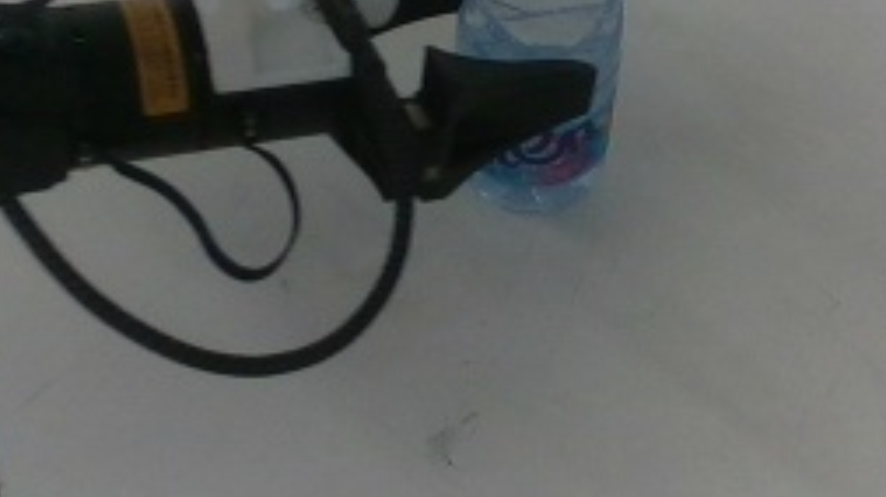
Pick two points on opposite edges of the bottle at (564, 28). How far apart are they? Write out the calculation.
Real span ~ 6.0 cm
Opposite edges: (460, 28), (621, 28)
Apparent span = 621 - 460 = 161 px
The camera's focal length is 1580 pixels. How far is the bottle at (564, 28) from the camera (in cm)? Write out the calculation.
Depth = focal length * real span / apparent span = 1580 * 6.0 / 161 = 58.9 cm
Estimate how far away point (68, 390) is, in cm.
61.1
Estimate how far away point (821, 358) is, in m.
0.63
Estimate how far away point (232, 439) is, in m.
0.60
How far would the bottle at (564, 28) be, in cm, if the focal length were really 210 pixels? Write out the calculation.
Depth = focal length * real span / apparent span = 210 * 6.0 / 161 = 7.8 cm
